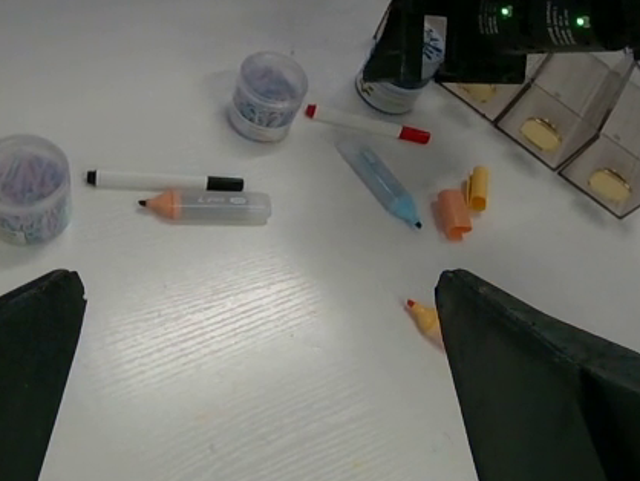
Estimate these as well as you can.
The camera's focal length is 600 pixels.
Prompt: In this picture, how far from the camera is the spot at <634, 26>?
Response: 14.2 in

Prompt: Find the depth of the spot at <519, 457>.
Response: 4.1 in

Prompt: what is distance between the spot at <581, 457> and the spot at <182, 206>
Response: 15.7 in

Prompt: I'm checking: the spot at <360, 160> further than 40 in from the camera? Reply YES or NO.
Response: NO

